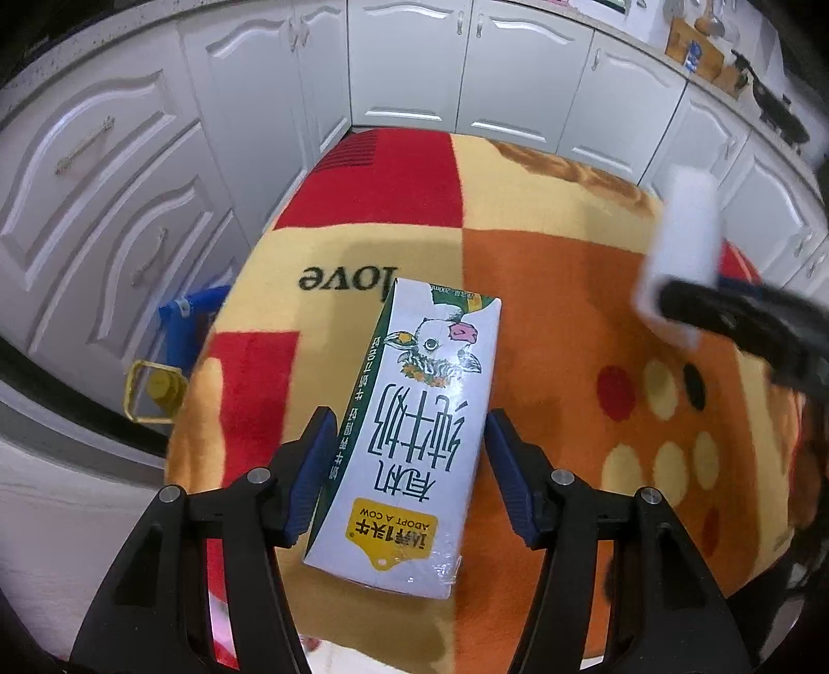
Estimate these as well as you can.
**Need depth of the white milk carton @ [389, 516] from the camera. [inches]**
3.6 in

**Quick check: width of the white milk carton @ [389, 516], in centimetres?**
4.9 cm

